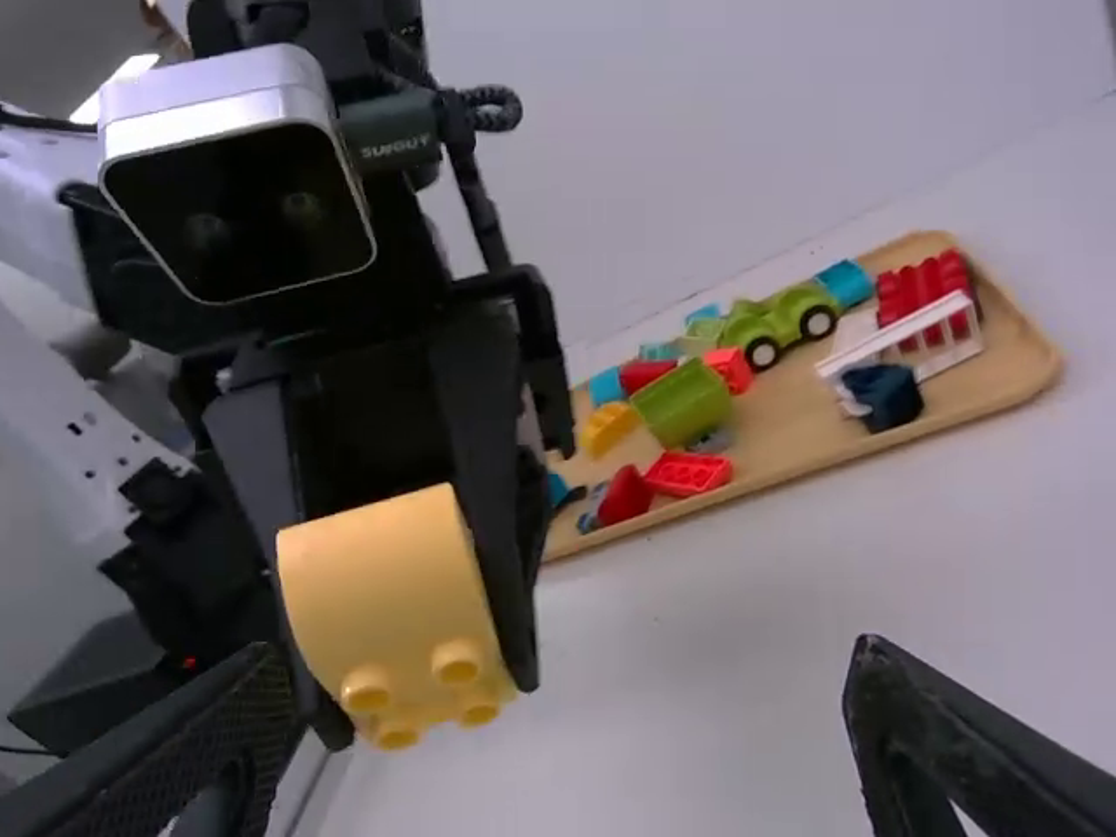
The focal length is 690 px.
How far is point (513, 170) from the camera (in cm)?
76.8
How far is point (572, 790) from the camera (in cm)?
33.7
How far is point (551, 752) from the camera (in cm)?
36.4
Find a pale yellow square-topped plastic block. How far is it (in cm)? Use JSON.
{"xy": [386, 600], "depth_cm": 11.8}
